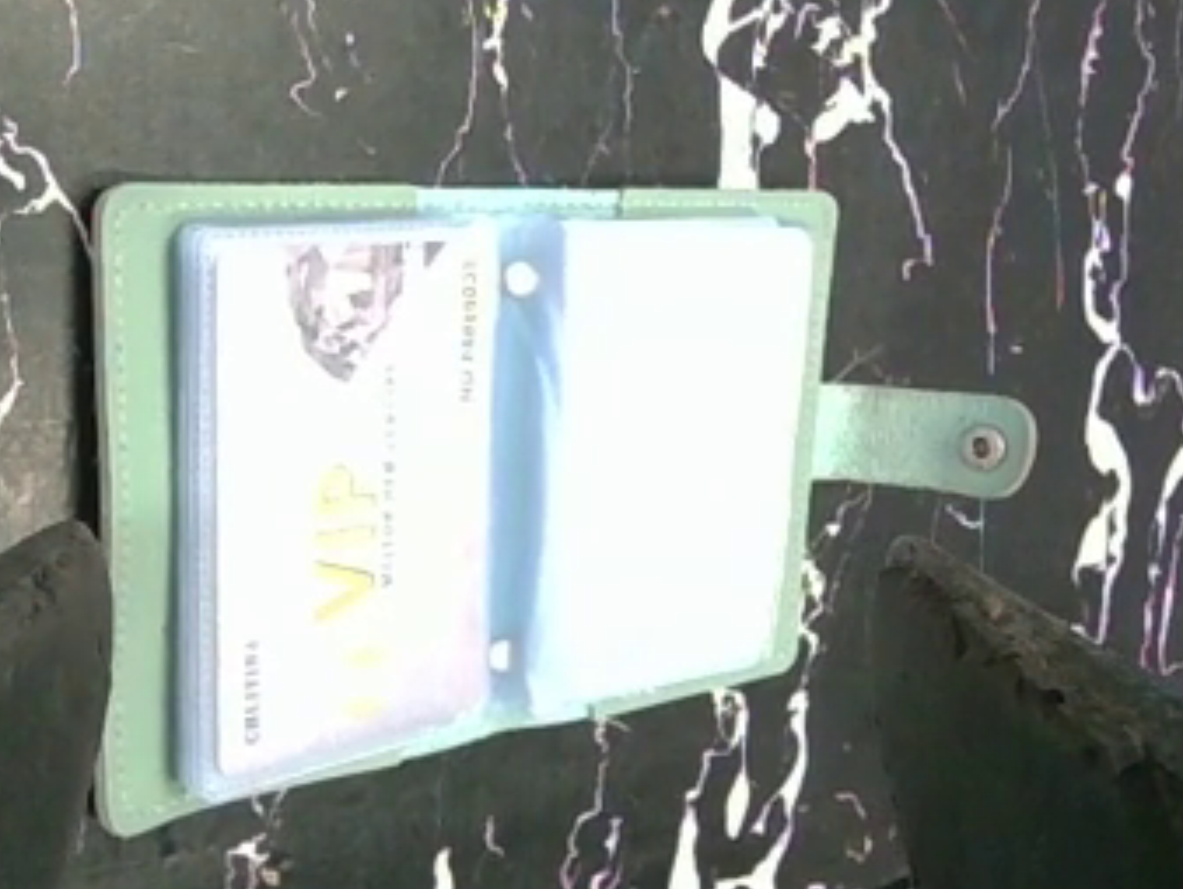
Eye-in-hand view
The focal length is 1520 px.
in the photo, does the pale VIP credit card have to go down or up to get to the card holder at column 439, row 561?
down
Left or right: in which direction does the pale VIP credit card need to move to be horizontally centred, with the camera kept still?
right
